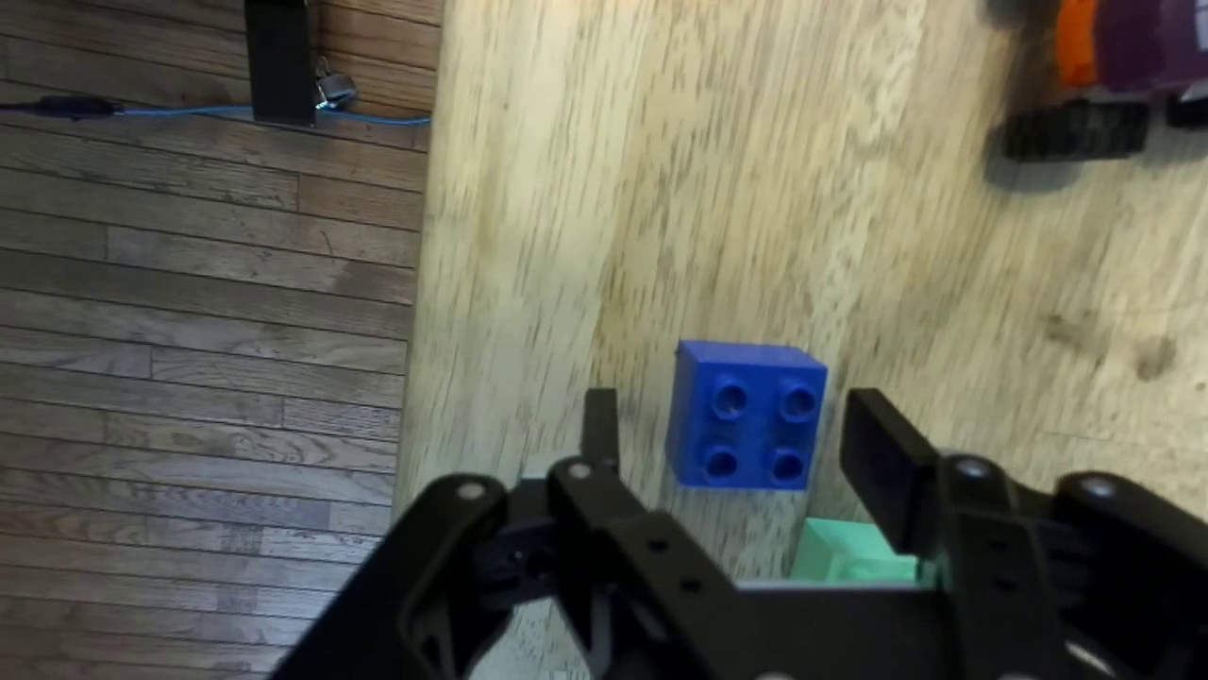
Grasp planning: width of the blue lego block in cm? approximately 3.5 centimeters
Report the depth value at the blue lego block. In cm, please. approximately 16.2 centimeters
